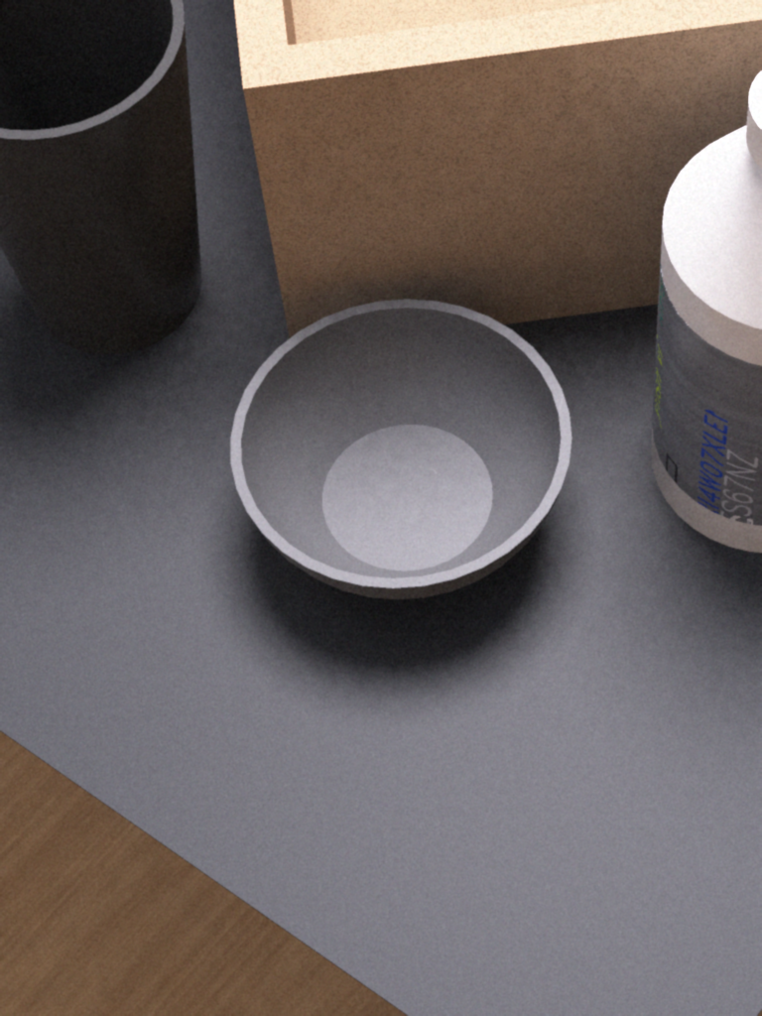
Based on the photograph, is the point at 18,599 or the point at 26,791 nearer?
the point at 18,599

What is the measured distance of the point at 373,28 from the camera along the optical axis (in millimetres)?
763

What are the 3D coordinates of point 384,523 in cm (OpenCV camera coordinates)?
(0.1, 0.4, 66.4)

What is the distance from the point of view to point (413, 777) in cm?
62.7

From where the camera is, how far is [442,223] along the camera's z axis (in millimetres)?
656

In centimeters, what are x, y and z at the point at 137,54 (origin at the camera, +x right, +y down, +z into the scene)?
(-7.0, -13.1, 66.7)

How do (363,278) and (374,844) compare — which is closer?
(374,844)

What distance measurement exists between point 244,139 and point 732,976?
31.5cm

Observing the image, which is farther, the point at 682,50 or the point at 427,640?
the point at 427,640

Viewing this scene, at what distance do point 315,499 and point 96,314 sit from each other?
0.087 meters

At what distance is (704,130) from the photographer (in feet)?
2.080

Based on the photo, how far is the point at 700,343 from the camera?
0.585 meters

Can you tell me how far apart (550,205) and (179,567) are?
0.148m

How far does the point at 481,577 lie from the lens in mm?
631

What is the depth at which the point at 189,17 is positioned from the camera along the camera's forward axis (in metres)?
0.775

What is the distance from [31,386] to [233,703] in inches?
5.02

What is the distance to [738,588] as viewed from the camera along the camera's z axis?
0.649 meters
